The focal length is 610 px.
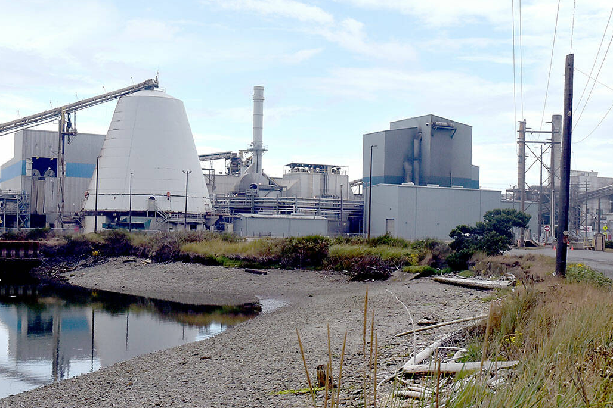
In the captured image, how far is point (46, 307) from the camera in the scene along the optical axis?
2111cm

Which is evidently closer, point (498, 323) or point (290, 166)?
point (498, 323)

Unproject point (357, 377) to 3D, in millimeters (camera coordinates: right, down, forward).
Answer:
(578, 1966, 6875)

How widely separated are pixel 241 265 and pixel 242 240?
6306mm

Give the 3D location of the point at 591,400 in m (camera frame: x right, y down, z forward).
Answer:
(1.35, 0.93, 2.83)

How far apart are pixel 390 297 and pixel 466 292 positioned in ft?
6.78

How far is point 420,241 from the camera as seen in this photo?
27.5 m

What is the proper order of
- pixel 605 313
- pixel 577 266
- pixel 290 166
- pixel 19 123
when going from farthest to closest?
pixel 290 166 > pixel 19 123 > pixel 577 266 > pixel 605 313

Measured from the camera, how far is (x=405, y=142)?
50.6 m

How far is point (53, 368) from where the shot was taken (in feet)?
39.8

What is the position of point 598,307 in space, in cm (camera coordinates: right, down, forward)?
(274, 97, 561)

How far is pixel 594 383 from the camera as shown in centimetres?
313

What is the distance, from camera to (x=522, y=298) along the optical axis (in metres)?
7.44

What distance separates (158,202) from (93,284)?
16761 mm

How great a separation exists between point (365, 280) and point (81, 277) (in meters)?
15.4

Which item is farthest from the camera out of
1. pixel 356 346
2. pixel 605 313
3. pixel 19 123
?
pixel 19 123

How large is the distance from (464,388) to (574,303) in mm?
3595

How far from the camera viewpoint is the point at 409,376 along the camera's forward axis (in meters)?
6.00

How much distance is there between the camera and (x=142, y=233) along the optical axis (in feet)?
130

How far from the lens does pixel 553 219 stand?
46.4 m

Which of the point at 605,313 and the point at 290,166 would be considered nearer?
the point at 605,313

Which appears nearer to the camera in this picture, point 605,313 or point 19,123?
point 605,313

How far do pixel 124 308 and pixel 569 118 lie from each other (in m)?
14.8
